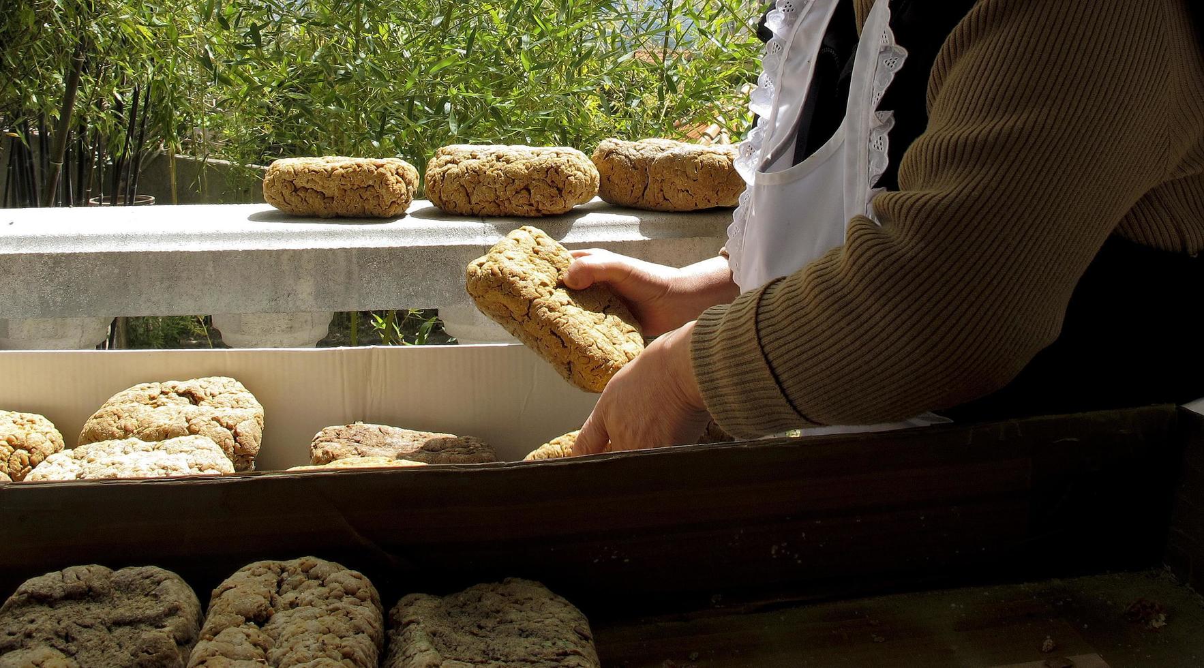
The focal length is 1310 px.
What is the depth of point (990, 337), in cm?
81.2
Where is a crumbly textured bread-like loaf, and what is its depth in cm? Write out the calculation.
Location: (136, 460)
Edges: (28, 477), (226, 455)
Size in pixels = sqrt((226 - 28)**2 + (477 - 455)**2) = 199 px
Real size ~ 17.9 cm
Depth = focal length * real size / size in pixels = 1310 * 17.9 / 199 = 117.8 cm
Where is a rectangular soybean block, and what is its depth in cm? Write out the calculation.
Location: (396, 444)
Edges: (312, 442), (493, 449)
Size in pixels = sqrt((493 - 312)**2 + (449 - 442)**2) = 181 px
Real size ~ 17.7 cm
Depth = focal length * real size / size in pixels = 1310 * 17.7 / 181 = 128.1 cm
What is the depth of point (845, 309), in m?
0.836
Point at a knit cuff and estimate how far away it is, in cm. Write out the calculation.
Location: (740, 372)
Edges: (714, 307), (763, 435)
Size in pixels = sqrt((763 - 714)**2 + (435 - 307)**2) = 137 px
Real size ~ 9.3 cm
Depth = focal length * real size / size in pixels = 1310 * 9.3 / 137 = 88.9 cm
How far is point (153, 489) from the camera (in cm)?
79.5
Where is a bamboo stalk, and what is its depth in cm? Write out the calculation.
Location: (63, 127)
Edges: (46, 205), (81, 45)
Size in pixels = sqrt((81 - 46)**2 + (205 - 45)**2) = 164 px
Real size ~ 27.8 cm
Depth = focal length * real size / size in pixels = 1310 * 27.8 / 164 = 222.1 cm
